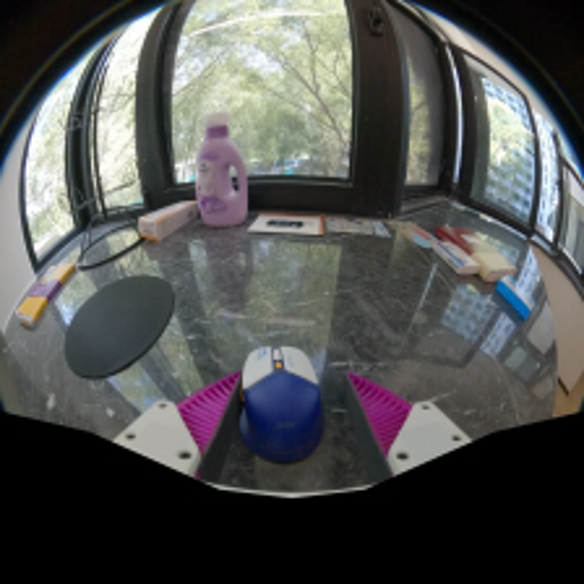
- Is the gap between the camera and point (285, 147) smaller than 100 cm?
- Yep.
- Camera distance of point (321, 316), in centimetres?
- 27.2 cm.
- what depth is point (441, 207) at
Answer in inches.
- 31.0 in.
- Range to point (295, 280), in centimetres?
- 33.2 cm.
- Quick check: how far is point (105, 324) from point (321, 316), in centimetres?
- 30.9 cm.
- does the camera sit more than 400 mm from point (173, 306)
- Nope.
